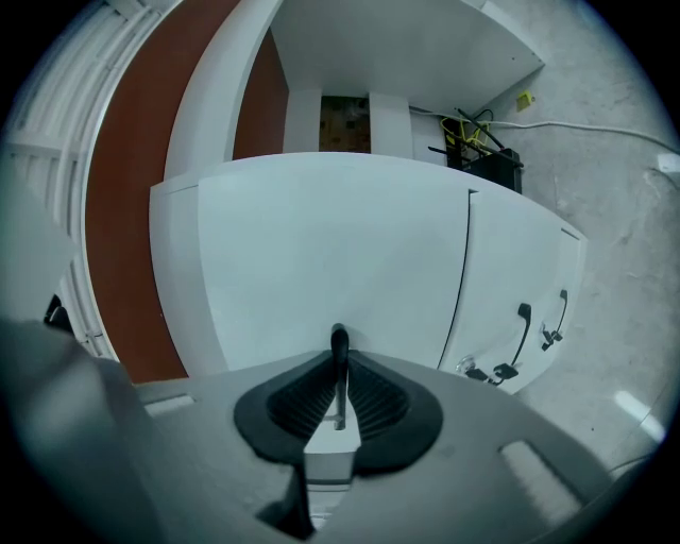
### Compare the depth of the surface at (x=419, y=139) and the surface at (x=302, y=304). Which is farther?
surface at (x=419, y=139)

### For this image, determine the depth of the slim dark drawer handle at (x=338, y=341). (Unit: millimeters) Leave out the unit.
98

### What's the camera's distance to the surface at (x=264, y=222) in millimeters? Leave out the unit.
93

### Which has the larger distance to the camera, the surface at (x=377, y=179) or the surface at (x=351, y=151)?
surface at (x=351, y=151)

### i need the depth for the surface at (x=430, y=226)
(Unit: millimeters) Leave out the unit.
98

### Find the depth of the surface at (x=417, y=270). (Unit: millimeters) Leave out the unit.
103

